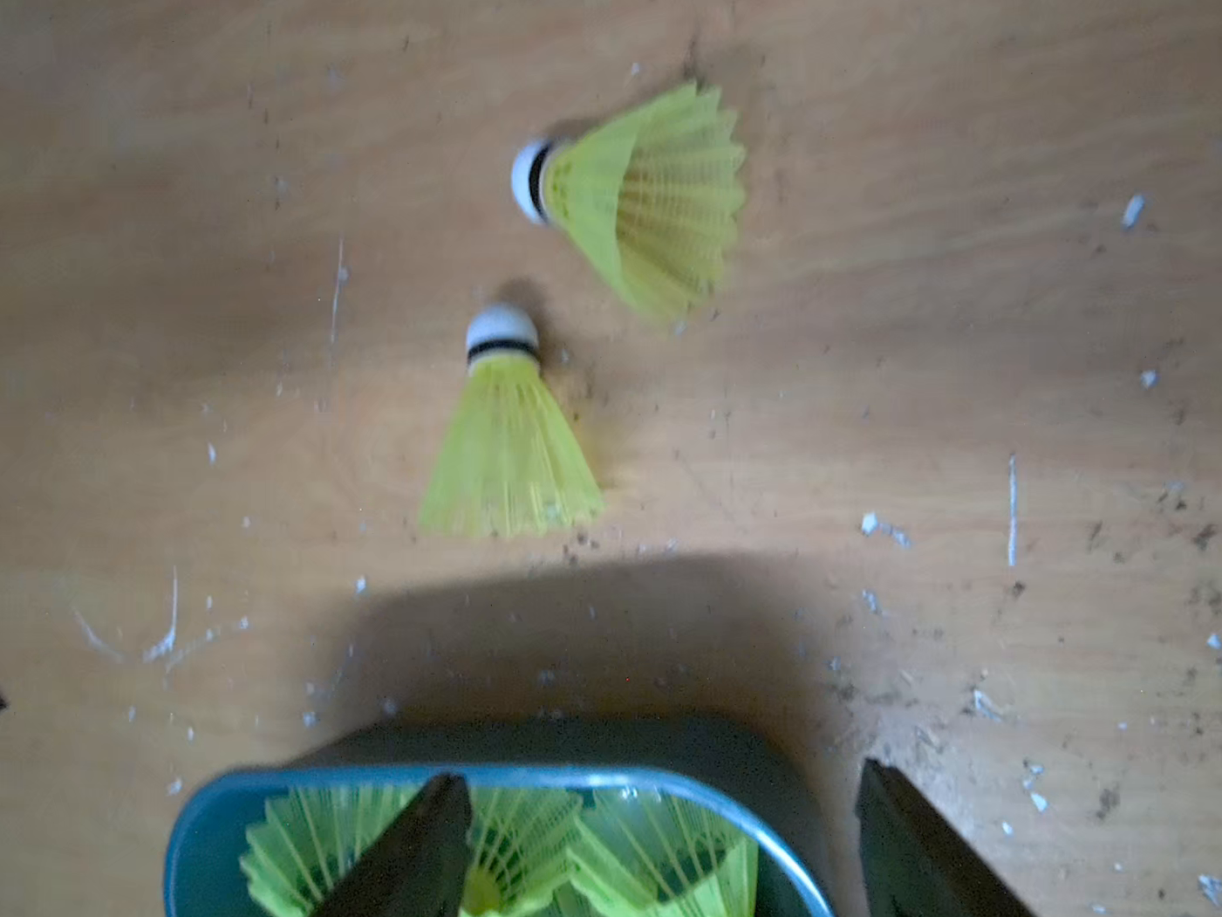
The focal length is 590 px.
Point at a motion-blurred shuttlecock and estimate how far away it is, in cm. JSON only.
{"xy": [665, 861], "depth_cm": 18.0}
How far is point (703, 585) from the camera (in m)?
0.213
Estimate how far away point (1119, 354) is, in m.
0.170
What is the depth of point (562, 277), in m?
0.226
